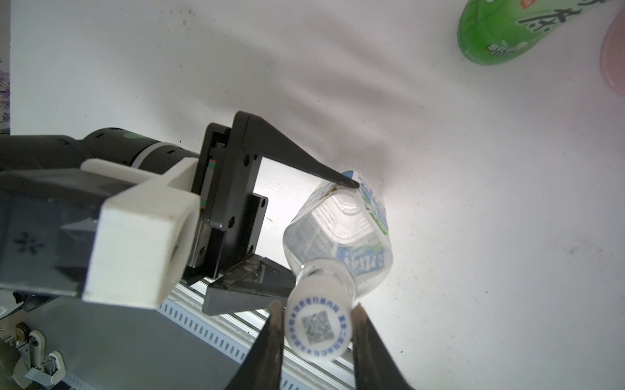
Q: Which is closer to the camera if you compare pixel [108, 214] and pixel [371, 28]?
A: pixel [108, 214]
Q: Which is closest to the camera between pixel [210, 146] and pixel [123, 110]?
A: pixel [210, 146]
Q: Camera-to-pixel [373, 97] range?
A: ~255 millimeters
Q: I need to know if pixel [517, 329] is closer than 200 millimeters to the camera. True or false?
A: false
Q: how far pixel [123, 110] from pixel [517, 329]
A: ~622 millimeters
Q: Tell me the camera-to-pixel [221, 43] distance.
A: ~276 millimeters
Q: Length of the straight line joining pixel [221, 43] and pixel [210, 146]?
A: ~209 millimeters
